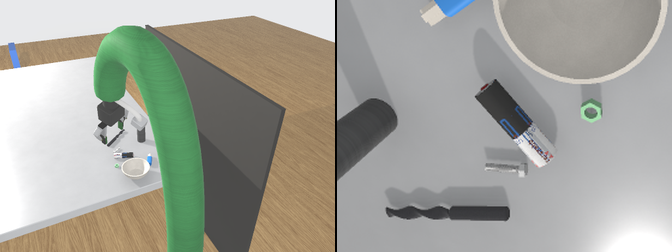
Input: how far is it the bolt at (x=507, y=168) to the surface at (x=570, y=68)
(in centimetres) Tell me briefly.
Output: Estimated: 10.5 cm.
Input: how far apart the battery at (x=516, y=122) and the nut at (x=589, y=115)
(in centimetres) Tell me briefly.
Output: About 4.8 cm.
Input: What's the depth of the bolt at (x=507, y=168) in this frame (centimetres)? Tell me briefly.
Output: The depth is 29.4 cm.
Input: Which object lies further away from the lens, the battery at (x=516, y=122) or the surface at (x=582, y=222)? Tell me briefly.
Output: The surface at (x=582, y=222), by depth.
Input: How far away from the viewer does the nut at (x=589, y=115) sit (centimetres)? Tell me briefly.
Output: It's 25.2 cm away.
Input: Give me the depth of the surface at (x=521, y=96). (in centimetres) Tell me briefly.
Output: Around 26.7 cm.
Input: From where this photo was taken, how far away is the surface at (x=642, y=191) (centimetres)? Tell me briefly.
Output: Around 27.3 cm.
